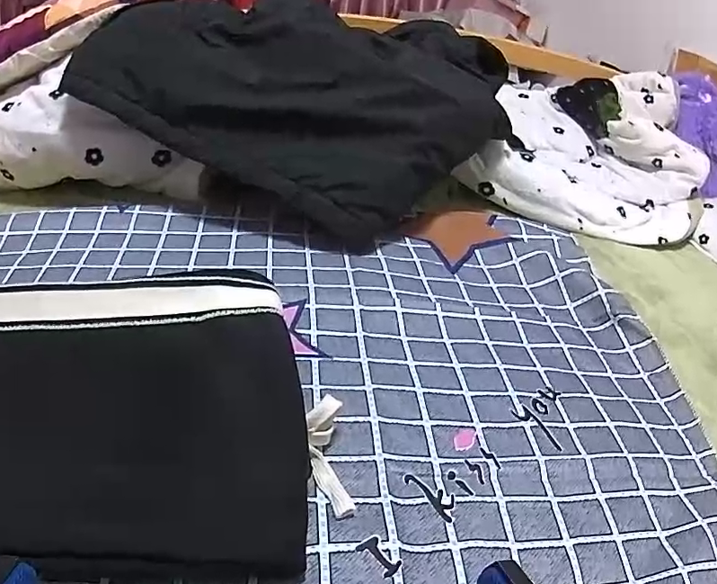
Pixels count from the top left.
Operator: Camera distance of the white drawstring seen at (334, 494)?
Robot: 34.2cm
Operator: Quick sanity check: the spot at (48, 420) more than 60cm out from the camera?
Robot: no
Operator: The spot at (455, 289) is how far from the camera?
Robot: 62.2cm
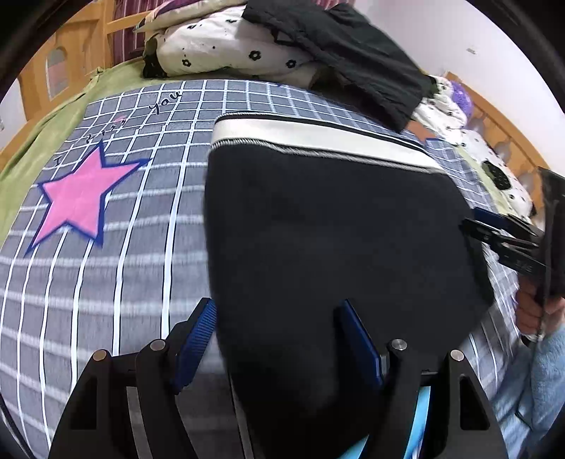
Operator: Camera distance of the white waistband seen at (317, 139)?
Robot: 19.7cm
Operator: Quick sanity check: the checked blanket seen at (141, 247) more than 30cm out from the camera?
Robot: no
Operator: The spot at (394, 236) is how far from the camera?
Robot: 16.9cm
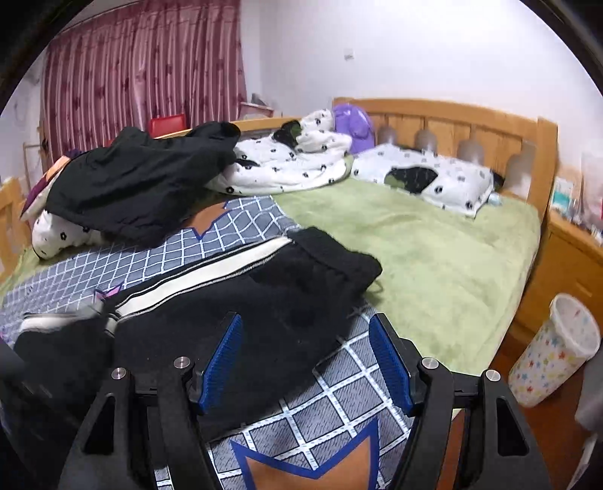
Operator: Camera distance of the waistband seen at (339, 256)?
Robot: 28.8cm
Operator: Quick sanity check: the pants seen at (271, 301) more than 15cm out from the camera?
Robot: yes
Operator: The green sheet seen at (433, 241) is how far from the camera?
Robot: 43.7cm
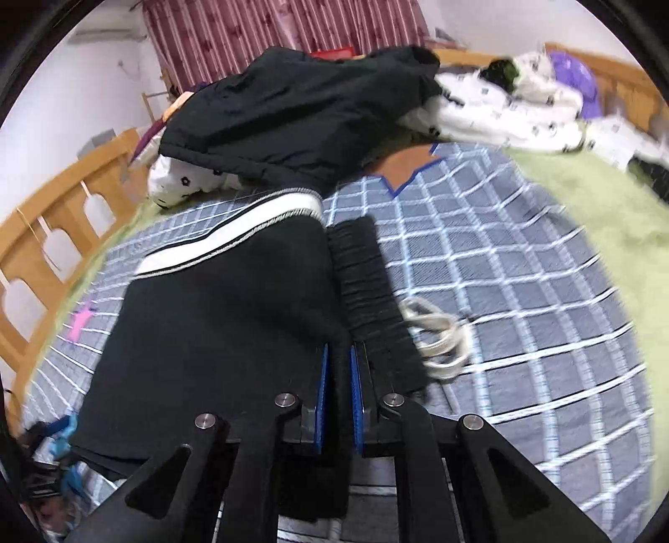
Operator: Camera distance of the spot at (441, 447)?
Robot: 6.0cm
Operator: Quick sanity check: the spot at (144, 379) more than 8cm out from the camera?
Robot: yes
Operator: The spot at (401, 358) is how far from the camera?
Robot: 13.8cm
